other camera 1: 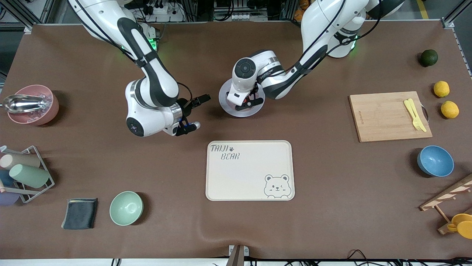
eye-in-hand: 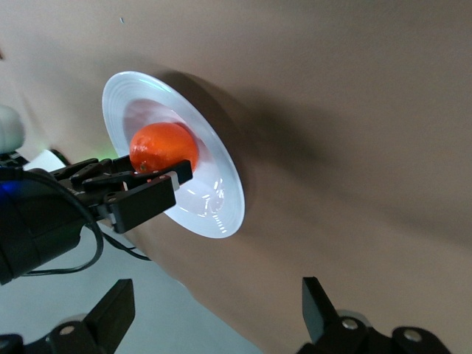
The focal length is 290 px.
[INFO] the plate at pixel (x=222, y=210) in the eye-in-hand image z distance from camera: 325 millimeters
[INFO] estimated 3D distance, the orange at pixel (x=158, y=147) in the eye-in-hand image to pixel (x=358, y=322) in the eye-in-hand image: 233 millimeters
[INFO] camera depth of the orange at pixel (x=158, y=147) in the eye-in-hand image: 283 millimeters
